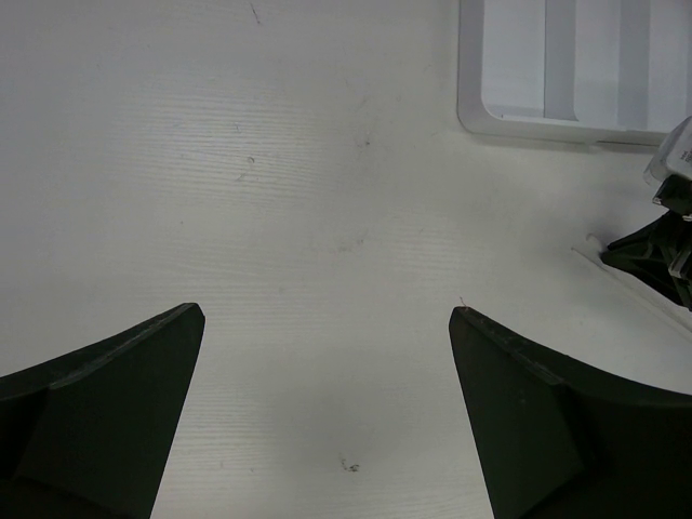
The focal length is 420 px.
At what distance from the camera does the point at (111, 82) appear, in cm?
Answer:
31.4 cm.
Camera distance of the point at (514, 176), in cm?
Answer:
38.0 cm.
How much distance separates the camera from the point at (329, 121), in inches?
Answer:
13.6 in.
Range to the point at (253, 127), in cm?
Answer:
33.5 cm.
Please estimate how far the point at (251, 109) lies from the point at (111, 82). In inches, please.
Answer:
4.1 in.
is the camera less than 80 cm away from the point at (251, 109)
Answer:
Yes.
